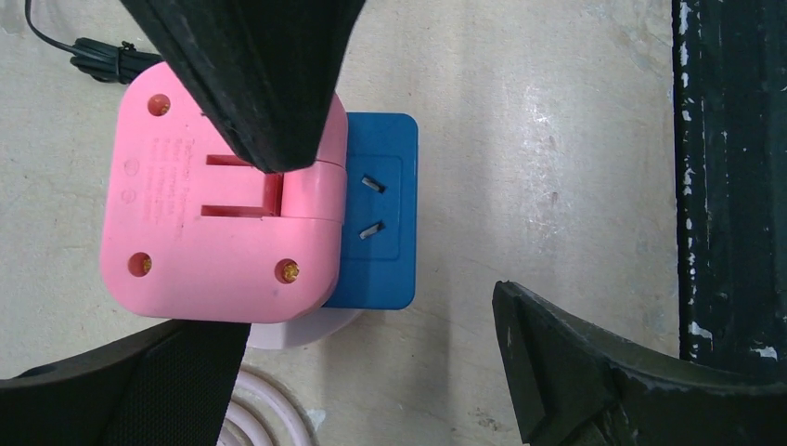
**Question:** With the photo rotated by one half turn, is the blue socket block at column 376, row 219 to the right or left of the pink plug block at column 218, row 214?
**Answer:** left

**Question:** Turn the picture upside down. Is the blue socket block at column 376, row 219 now to the left or right of the pink plug block at column 218, row 214?
**Answer:** left

